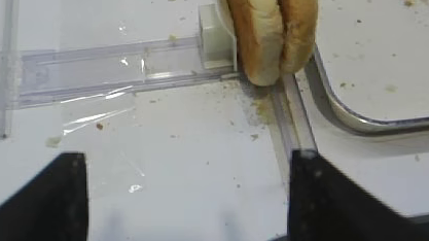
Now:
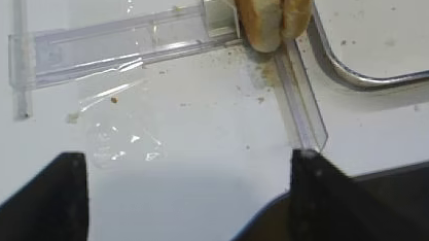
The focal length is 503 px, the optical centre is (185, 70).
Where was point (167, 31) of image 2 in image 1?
[161, 60]
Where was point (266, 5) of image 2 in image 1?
[269, 33]
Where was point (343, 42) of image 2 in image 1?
[342, 84]
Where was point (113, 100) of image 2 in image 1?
[99, 126]
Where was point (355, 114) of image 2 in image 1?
[353, 159]
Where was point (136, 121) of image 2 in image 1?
[121, 149]
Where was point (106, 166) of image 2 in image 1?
hidden
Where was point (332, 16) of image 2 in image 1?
[332, 58]
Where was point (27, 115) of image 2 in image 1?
[4, 136]
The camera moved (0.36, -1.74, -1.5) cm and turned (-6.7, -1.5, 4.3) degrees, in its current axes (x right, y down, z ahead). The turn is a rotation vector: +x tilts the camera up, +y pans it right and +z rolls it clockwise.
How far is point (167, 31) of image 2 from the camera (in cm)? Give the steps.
Same point in image 1: (161, 60)
Lens distortion: small
Corrected for the turn = (161, 60) rotated by (6.7, 1.5, -4.3) degrees = (171, 2)
Disparity in y = 2 - 31 = -29 px
Pixels from centre = 2 - 70 = -68 px
Depth = (focal length * move down - pixels from centre * move ahead) / disparity = (503 * (-1.74) - (-68) * (-1.5)) / (-29) = (-875.22 - 102) / (-29) = -977.22 / (-29) = 33.7 cm
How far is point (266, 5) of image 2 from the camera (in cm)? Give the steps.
Same point in image 1: (269, 33)
Lens distortion: small
Corrected for the turn = (269, 33) rotated by (6.7, 1.5, -4.3) degrees = (279, -34)
Disparity in y = -34 - 5 = -39 px
Pixels from centre = -34 - 70 = -104 px
Depth = (focal length * move down - pixels from centre * move ahead) / disparity = (503 * (-1.74) - (-104) * (-1.5)) / (-39) = (-875.22 - 156) / (-39) = -1031.22 / (-39) = 26.4 cm
